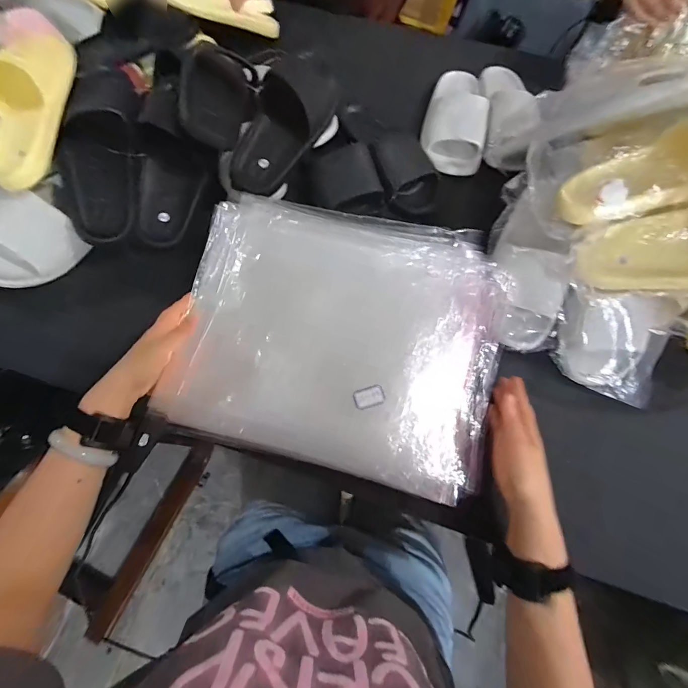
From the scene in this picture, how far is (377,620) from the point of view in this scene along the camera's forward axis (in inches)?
13.70

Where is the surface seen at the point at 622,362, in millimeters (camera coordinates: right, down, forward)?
(370, 25, 468)

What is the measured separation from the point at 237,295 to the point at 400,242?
242mm

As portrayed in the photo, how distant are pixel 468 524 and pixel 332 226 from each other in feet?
1.392

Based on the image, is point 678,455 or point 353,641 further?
point 678,455

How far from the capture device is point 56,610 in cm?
99.5

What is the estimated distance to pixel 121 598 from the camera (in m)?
1.027

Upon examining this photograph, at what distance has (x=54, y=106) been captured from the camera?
466 mm

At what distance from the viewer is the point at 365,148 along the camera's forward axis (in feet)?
1.918

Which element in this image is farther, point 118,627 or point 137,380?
point 118,627

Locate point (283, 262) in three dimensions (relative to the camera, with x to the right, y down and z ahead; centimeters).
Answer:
(-8.6, -11.7, 50.2)

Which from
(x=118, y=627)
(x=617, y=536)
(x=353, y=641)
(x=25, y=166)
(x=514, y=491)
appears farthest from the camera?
(x=118, y=627)

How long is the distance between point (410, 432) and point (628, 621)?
0.766 meters

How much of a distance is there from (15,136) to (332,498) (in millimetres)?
742

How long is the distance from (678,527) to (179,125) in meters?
1.135

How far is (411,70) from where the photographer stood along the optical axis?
51.09 inches

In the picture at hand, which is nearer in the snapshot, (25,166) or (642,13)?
(25,166)

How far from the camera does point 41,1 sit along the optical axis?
2.230 feet

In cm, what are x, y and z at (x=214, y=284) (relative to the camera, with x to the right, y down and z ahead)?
(-18.1, -8.3, 49.3)

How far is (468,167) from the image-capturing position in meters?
0.649

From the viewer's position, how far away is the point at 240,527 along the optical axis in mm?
581

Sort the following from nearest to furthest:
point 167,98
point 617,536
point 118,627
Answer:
point 167,98, point 617,536, point 118,627

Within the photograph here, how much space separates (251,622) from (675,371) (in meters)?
0.668
